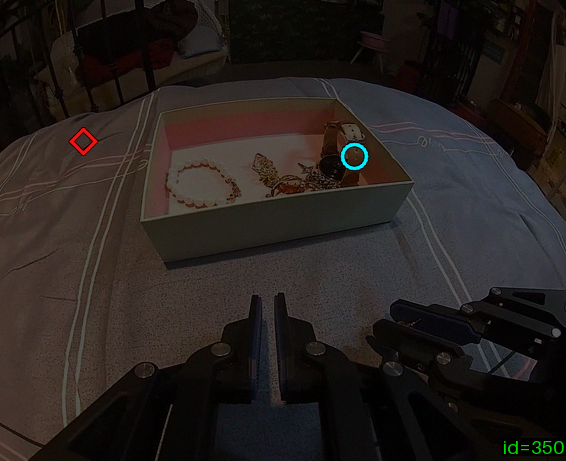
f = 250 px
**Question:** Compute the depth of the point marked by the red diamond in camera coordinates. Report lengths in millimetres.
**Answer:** 282 millimeters

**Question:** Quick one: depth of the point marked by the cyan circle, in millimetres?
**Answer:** 202 millimeters

